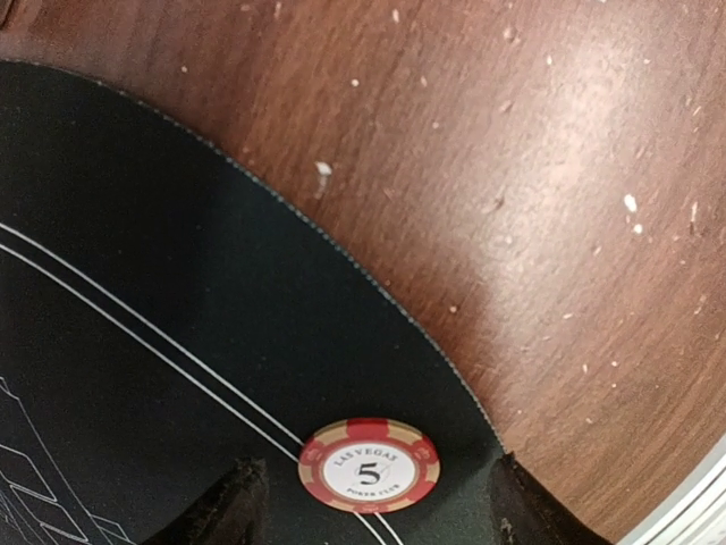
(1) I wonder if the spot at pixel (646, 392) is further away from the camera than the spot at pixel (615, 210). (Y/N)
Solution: Y
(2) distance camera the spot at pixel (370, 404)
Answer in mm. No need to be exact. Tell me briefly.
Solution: Around 92 mm.
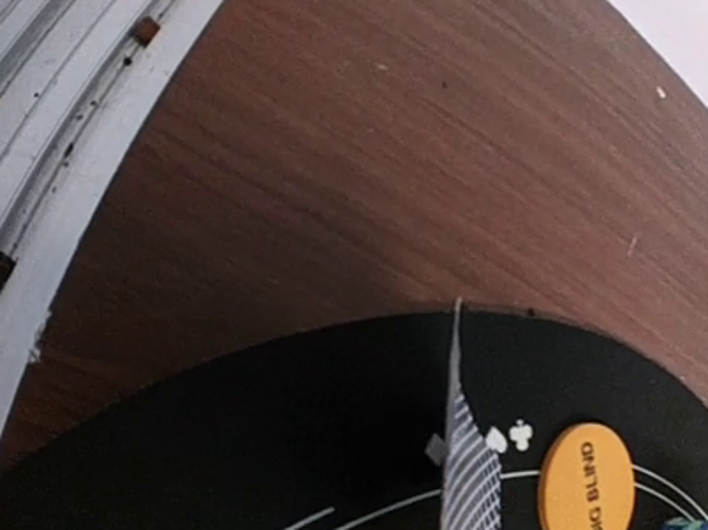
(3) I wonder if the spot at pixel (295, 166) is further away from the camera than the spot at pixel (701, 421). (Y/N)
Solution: N
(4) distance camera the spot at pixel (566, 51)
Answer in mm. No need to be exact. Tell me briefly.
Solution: Around 242 mm.
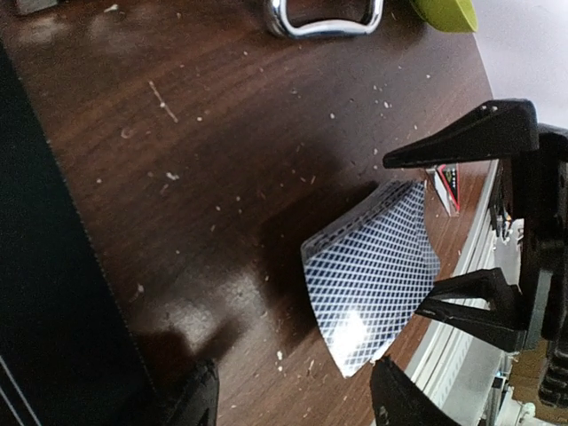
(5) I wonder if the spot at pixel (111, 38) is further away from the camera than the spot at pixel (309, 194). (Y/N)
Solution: N
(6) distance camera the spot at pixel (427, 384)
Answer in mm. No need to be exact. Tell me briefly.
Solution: Around 246 mm.
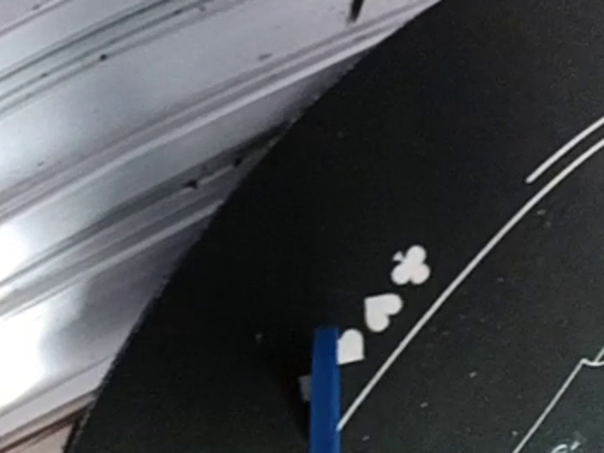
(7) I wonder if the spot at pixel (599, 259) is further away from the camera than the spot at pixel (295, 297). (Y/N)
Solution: Y
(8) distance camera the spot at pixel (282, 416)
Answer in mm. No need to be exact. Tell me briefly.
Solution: Around 117 mm.
